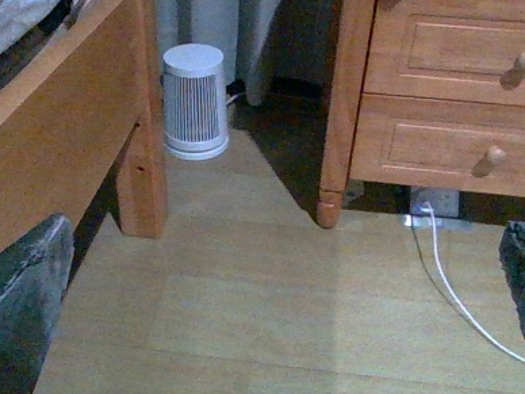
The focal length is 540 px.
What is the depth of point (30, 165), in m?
0.394
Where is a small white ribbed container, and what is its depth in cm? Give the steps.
Position in the image: (194, 81)
Opposite edges: (193, 43), (197, 158)
Size in the image = √((197 − 193)² + (158 − 43)²) = 115 px
Actual size ≈ 21.2 cm
Depth = focal length × actual size / size in the image = 540 × 21.2 / 115 = 99.5 cm
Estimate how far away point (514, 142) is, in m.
0.708
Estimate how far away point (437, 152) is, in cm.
74.1
